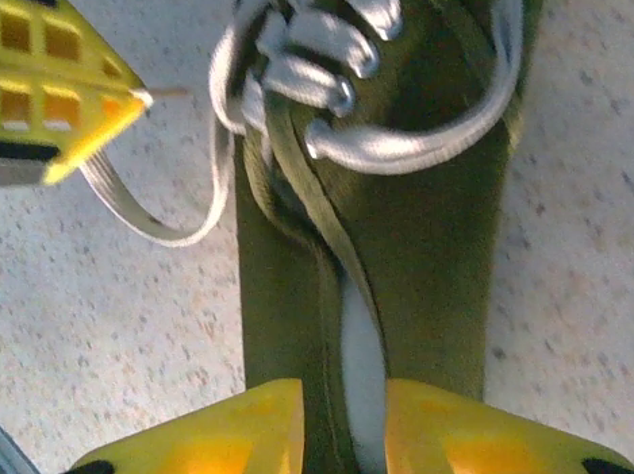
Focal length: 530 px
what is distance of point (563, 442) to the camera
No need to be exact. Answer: Around 0.07 meters
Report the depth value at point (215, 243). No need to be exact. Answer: Around 0.22 meters
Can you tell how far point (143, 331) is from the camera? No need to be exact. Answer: Around 0.24 meters
